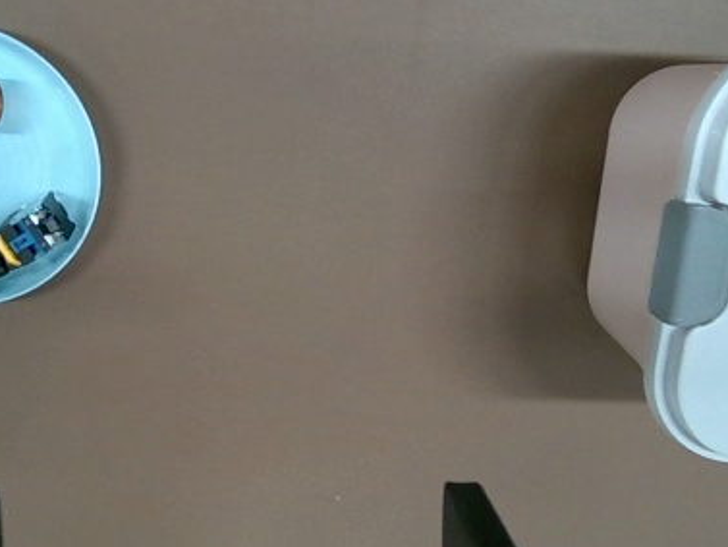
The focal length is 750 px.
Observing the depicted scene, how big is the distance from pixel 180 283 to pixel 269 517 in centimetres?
20.0

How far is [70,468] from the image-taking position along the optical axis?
21.25 inches

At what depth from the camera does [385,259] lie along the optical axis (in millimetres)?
536

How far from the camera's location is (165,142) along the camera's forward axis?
18.92 inches

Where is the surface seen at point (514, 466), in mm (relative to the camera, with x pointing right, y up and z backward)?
(114, -148, -608)

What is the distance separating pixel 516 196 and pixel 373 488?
24.6cm

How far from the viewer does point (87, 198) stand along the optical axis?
0.473 m

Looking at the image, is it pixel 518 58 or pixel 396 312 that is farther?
pixel 396 312

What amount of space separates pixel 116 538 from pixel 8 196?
273 mm

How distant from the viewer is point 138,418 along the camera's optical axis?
0.537m

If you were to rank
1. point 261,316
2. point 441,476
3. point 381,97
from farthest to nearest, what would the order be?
1. point 441,476
2. point 261,316
3. point 381,97

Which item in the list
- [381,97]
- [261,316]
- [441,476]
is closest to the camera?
[381,97]

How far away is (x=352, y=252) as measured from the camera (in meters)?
0.529

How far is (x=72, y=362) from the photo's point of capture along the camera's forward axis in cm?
51.5

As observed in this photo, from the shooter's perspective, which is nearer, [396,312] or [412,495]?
[396,312]

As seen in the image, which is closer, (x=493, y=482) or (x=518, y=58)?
(x=518, y=58)

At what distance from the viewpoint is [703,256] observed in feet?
1.317

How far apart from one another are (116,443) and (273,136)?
0.252 meters

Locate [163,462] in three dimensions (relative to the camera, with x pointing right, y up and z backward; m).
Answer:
(-0.150, -0.140, -0.552)

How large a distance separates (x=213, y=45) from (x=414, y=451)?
0.334m

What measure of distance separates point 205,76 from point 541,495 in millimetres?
413

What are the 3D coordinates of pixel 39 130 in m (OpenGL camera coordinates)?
(-0.210, 0.092, -0.460)

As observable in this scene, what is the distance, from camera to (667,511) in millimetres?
648
